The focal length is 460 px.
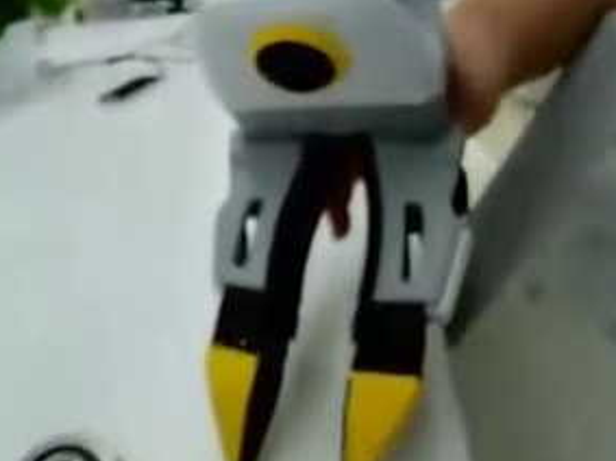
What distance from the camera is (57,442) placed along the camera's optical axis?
0.448 feet

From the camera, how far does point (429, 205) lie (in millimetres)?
148

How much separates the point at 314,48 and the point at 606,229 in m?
0.164

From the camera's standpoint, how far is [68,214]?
308 millimetres

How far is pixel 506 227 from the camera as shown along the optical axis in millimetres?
249

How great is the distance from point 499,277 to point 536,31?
14.0cm

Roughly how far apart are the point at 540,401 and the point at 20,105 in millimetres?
733

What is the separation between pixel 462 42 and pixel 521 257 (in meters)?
0.119

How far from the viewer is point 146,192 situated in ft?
1.100

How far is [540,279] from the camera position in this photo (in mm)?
223

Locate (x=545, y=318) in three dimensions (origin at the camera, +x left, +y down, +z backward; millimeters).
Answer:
(-122, 40, -212)

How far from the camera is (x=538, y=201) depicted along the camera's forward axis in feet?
0.765

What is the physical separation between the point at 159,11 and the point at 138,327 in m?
1.977

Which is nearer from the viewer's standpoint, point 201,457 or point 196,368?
point 201,457

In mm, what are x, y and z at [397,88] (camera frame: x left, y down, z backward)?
(-27, -43, -133)

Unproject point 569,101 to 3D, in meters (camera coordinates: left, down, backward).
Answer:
(-0.141, -0.075, -0.217)

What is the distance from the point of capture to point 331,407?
0.601ft

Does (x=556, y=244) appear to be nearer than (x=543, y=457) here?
No

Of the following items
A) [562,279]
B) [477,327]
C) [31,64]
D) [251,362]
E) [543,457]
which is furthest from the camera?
[31,64]

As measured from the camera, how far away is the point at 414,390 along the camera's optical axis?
0.135m

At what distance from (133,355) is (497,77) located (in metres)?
0.218

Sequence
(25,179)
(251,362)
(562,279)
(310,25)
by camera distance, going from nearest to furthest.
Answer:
1. (310,25)
2. (251,362)
3. (562,279)
4. (25,179)

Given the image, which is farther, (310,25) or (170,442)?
(170,442)
